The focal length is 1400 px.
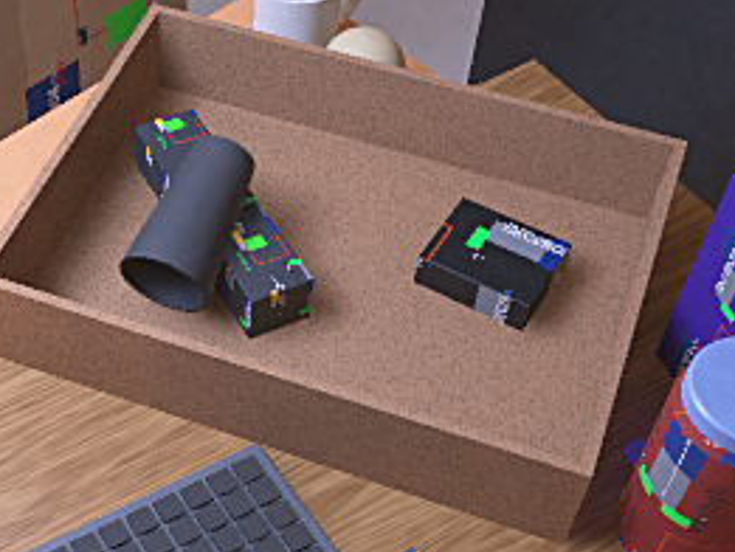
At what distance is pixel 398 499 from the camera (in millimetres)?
882

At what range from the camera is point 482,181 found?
107.7 centimetres

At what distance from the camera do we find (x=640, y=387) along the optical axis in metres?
0.963

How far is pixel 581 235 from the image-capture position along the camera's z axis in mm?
1049

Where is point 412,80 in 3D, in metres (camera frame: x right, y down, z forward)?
(0.031, -0.140, 1.039)

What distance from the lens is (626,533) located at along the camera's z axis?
2.831 ft

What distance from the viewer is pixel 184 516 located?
84.0cm

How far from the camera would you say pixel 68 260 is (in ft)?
3.230

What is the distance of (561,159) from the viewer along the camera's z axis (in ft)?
3.443

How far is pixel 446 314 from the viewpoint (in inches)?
38.81
